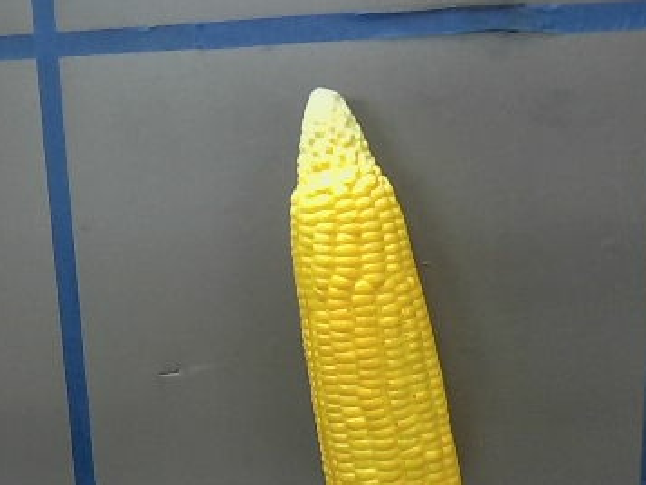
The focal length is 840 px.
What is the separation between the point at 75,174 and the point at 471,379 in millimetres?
182

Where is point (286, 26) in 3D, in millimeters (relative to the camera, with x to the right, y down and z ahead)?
(-14, -82, 321)

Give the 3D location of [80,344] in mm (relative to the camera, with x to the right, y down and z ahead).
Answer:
(-106, 45, 358)

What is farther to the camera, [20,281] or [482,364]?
[20,281]

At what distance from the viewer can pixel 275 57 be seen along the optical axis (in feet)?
1.062

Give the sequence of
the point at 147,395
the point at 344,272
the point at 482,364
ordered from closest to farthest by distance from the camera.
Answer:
1. the point at 344,272
2. the point at 482,364
3. the point at 147,395

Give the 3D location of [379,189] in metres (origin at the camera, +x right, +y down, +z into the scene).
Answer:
(0.019, -0.019, 0.294)

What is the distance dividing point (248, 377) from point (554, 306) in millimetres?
125

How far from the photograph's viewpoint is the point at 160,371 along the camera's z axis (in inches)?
13.97

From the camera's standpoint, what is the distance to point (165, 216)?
34.2 cm

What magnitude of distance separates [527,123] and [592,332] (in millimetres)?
82

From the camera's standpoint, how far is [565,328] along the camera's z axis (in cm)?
32.4

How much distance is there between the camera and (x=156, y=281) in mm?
348

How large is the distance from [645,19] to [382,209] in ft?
0.367

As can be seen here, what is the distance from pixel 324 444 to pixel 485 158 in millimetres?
122

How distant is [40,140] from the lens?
345 mm

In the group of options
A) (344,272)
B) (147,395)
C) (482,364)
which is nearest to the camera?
(344,272)

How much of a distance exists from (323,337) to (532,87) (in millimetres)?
118

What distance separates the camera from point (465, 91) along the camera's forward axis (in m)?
0.315

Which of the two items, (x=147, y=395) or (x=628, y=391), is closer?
(x=628, y=391)

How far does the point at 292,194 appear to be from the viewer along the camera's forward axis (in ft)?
1.091

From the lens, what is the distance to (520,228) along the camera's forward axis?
32.0 centimetres

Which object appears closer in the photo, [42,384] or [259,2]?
[259,2]
